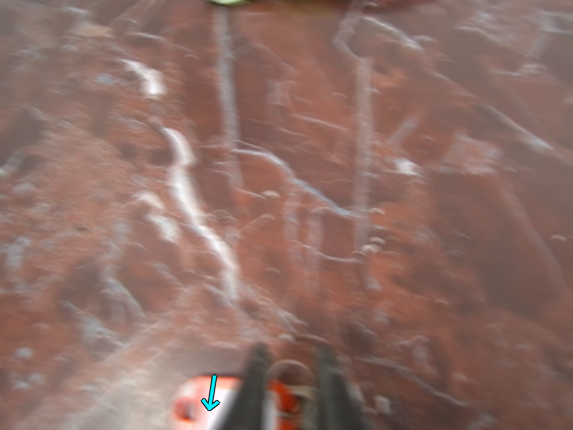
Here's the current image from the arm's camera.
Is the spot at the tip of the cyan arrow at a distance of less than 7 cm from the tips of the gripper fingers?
Yep.
